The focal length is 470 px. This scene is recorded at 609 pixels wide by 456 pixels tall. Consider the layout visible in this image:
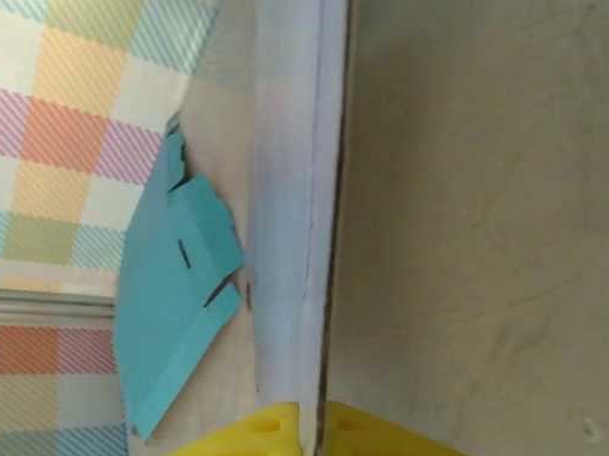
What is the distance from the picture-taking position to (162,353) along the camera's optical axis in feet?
1.51

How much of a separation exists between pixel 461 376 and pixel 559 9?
16.2 cm

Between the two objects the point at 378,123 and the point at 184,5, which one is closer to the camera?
the point at 378,123

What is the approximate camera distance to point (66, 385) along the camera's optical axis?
67.4 centimetres

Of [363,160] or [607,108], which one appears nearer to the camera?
[607,108]

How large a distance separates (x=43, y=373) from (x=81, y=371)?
50 millimetres

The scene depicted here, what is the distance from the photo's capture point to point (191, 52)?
57.6 cm

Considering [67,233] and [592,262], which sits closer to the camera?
[592,262]

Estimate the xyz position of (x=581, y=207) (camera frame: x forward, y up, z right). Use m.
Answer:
(0.177, 0.008, 0.105)

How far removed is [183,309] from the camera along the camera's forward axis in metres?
0.44

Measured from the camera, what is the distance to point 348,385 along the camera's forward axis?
0.27m

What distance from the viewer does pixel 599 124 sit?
0.18 meters

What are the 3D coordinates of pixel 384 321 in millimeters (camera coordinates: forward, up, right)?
(252, -50, 43)

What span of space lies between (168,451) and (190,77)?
43.5 cm

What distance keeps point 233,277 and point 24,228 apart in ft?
1.38

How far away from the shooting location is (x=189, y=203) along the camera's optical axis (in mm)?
457

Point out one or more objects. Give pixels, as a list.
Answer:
- sheet (288,201)

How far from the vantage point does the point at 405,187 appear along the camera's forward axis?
0.840ft
